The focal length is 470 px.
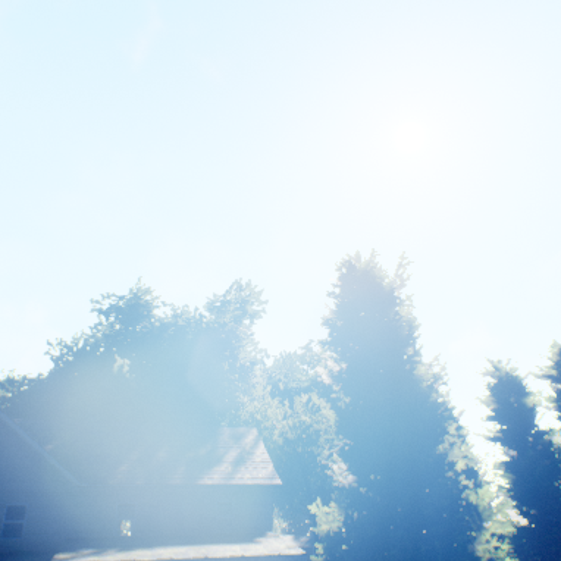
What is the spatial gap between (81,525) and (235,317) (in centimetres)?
2358

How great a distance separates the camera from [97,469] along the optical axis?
930 inches

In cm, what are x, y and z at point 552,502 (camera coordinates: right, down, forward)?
(1759, 1470, 2964)

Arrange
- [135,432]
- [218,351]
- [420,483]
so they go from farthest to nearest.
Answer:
[218,351], [135,432], [420,483]

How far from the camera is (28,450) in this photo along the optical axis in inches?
888

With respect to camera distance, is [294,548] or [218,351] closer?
[294,548]

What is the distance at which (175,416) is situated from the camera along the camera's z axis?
1428 inches

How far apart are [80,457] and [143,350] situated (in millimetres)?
18259

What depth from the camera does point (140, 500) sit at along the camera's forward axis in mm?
22836

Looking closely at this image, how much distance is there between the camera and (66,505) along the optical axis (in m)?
21.8

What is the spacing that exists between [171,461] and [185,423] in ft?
25.9

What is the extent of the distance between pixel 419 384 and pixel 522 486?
750 inches

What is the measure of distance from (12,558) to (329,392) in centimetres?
4641

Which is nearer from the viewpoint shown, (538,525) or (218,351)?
(538,525)

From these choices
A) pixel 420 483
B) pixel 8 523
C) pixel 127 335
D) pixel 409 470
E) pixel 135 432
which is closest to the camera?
pixel 420 483

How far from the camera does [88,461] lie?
24.2 m

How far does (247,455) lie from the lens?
27.5m

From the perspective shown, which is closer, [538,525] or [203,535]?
[203,535]

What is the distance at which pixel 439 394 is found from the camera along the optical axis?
1769 centimetres

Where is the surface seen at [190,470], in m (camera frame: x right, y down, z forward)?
(-4.99, 10.70, 24.86)

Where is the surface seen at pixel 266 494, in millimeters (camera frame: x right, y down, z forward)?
(-796, 11958, 24787)

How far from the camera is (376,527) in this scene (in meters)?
15.9

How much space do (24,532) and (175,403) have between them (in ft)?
48.5
